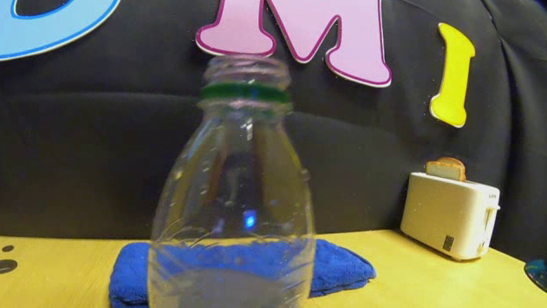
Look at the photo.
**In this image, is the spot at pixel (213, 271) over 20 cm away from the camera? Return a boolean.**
false

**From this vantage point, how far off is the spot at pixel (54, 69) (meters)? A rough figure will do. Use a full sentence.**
The spot at pixel (54, 69) lies at roughly 0.29 m from the camera.

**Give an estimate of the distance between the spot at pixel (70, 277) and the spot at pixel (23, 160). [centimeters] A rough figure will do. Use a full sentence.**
The real-world distance between the spot at pixel (70, 277) and the spot at pixel (23, 160) is approximately 21 cm.

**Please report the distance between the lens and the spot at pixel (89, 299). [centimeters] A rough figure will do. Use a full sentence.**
From the viewpoint of this photo, the spot at pixel (89, 299) is 23 cm away.

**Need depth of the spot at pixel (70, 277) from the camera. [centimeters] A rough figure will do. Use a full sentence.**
Looking through the camera, the spot at pixel (70, 277) is about 26 cm away.

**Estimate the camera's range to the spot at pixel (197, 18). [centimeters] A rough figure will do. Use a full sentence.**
Measured from the camera, the spot at pixel (197, 18) is 35 cm away.

